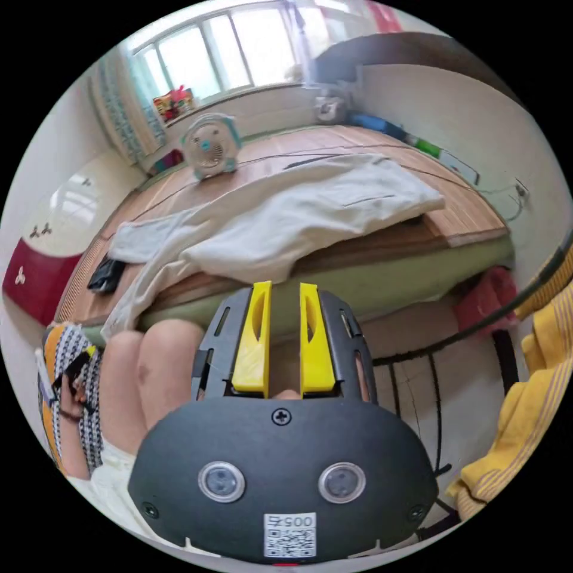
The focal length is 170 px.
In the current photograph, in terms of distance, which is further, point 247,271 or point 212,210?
point 212,210

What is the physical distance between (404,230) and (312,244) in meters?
0.265

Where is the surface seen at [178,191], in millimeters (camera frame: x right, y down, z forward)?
(-669, -599, 784)

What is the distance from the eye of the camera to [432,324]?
0.739 m

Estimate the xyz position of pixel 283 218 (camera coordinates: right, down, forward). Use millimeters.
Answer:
(-10, -155, 344)

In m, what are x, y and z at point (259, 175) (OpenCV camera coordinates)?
(-0.130, -0.506, 0.634)

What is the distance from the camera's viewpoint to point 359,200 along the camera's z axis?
330mm

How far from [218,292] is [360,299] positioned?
328mm

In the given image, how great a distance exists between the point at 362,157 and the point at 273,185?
11.73 inches

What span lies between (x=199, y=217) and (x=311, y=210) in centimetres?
37.9

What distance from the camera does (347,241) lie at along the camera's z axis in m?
0.361

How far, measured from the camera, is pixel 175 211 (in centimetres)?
62.8

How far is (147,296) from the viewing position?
38.8 centimetres

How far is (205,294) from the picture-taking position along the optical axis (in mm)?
378

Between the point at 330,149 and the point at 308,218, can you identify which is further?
the point at 330,149

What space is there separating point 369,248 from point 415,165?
26.45 inches

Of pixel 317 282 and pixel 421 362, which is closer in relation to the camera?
pixel 317 282

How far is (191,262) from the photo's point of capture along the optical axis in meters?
0.378

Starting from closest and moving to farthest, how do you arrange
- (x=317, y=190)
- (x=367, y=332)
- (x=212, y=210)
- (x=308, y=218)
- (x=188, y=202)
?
1. (x=308, y=218)
2. (x=317, y=190)
3. (x=212, y=210)
4. (x=188, y=202)
5. (x=367, y=332)

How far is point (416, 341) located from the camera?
0.724 metres

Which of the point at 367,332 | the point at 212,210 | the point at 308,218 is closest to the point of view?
the point at 308,218

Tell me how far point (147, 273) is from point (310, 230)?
47.0 cm

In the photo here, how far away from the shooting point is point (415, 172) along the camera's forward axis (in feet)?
1.599
